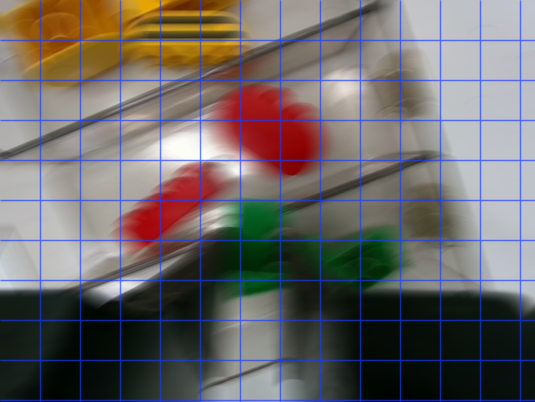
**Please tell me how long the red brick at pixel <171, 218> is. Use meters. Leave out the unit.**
0.074

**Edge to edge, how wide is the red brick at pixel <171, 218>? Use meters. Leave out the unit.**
0.020

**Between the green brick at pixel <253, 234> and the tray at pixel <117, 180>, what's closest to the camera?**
green brick

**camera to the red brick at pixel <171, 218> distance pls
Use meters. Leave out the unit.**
0.197

